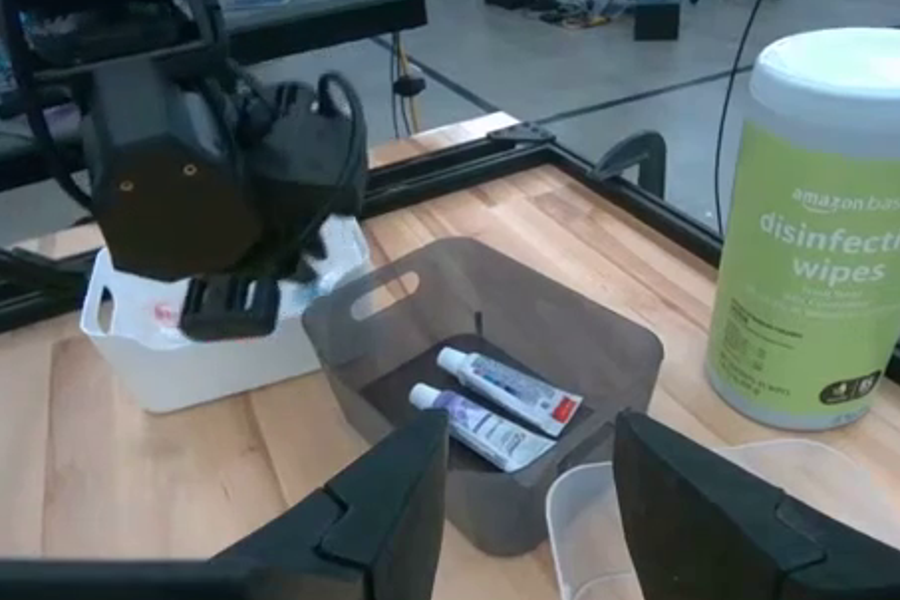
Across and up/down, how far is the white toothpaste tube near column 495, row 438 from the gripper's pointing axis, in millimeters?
Shift 3 millimeters to the left and 150 millimeters down.

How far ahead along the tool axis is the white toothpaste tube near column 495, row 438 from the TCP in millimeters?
Roughly 251 millimeters.

